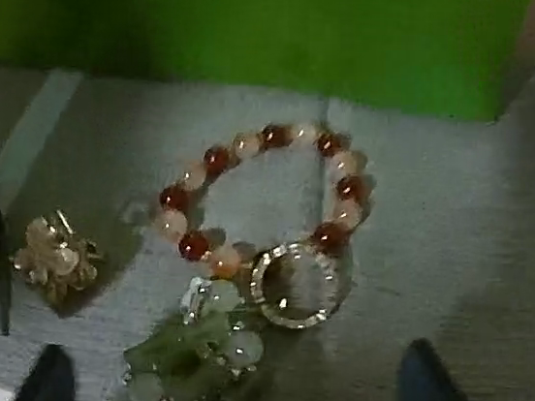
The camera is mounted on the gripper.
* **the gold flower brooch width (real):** 2.3 centimetres.
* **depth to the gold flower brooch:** 14.6 centimetres.
